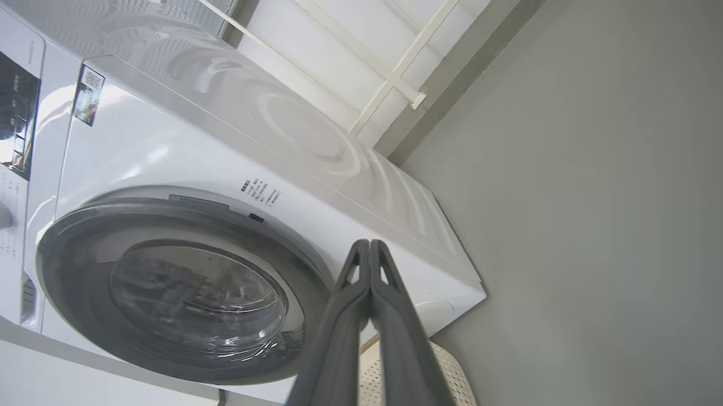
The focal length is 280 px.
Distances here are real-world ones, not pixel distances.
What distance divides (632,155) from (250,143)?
1.932ft

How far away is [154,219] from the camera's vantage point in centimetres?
34.8

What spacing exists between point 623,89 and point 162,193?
2.552 feet

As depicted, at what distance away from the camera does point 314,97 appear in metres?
1.120

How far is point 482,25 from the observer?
978mm

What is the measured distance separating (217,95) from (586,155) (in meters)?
0.634

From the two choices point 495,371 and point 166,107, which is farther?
point 495,371

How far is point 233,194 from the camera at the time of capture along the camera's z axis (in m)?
0.360

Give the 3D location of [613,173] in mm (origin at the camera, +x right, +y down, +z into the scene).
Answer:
(420, -48, 448)

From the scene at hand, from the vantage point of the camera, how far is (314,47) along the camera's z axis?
1023mm

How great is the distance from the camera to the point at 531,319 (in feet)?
1.477

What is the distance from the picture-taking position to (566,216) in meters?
0.481

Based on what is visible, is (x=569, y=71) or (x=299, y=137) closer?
(x=299, y=137)

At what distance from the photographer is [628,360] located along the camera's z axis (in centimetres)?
32.7

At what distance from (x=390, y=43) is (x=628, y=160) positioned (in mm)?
847

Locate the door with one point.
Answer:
(187, 287)

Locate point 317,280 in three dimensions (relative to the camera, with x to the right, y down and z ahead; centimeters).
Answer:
(-5.9, 11.1, 40.0)

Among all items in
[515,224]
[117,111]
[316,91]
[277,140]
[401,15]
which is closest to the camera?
[117,111]
